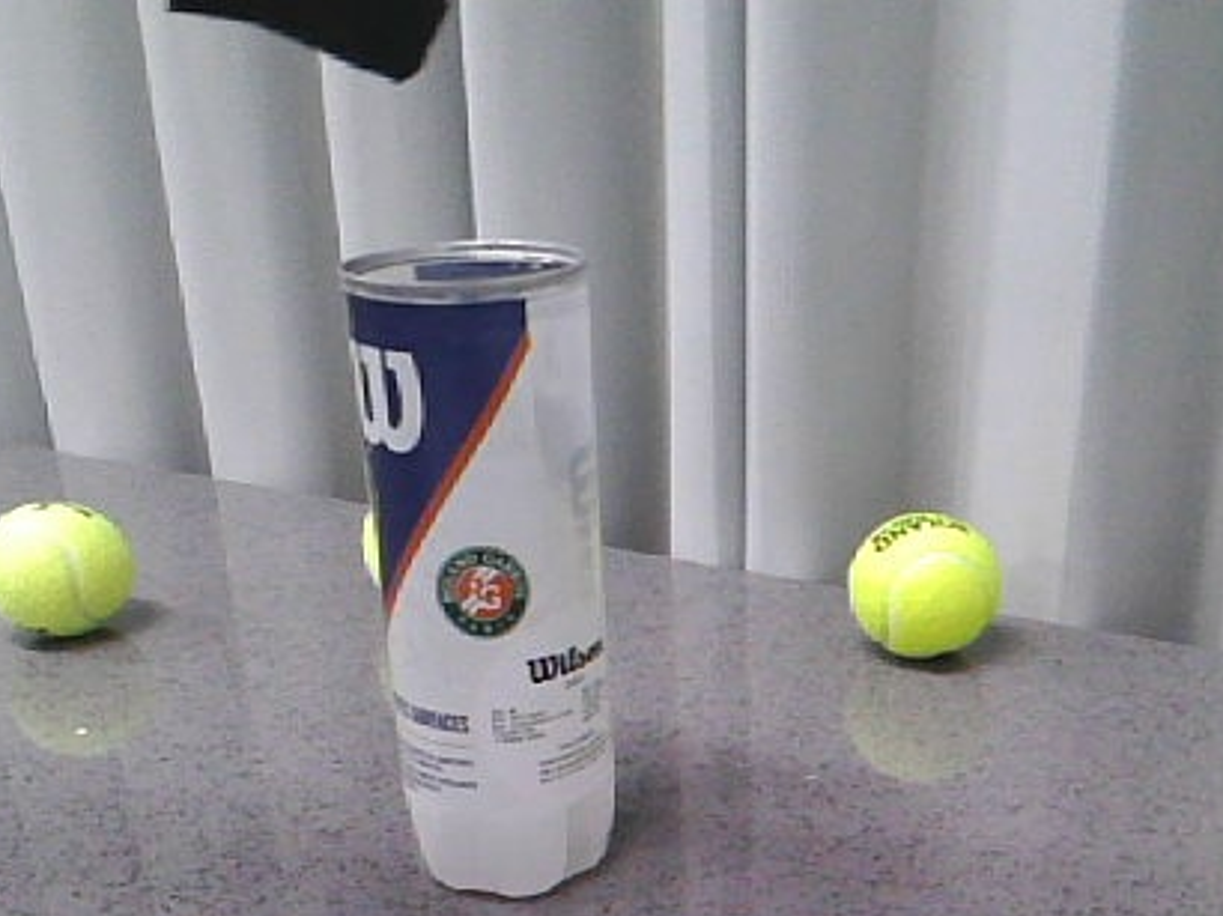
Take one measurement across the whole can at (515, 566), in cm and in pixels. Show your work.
Actual span ≈ 6.9 cm
Opposite edges: (381, 582), (600, 557)
Span in the image = √((600 − 381)² + (582 − 557)²) = 220 px
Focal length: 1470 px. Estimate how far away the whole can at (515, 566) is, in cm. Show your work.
Depth = focal length × actual span / span in the image = 1470 × 6.9 / 220 = 46.1 cm
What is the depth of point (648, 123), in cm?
74.5
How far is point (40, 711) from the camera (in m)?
0.656
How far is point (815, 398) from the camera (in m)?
0.739
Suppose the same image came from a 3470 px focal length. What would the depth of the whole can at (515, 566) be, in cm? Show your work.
Depth = focal length × actual span / span in the image = 3470 × 6.9 / 220 = 108.8 cm
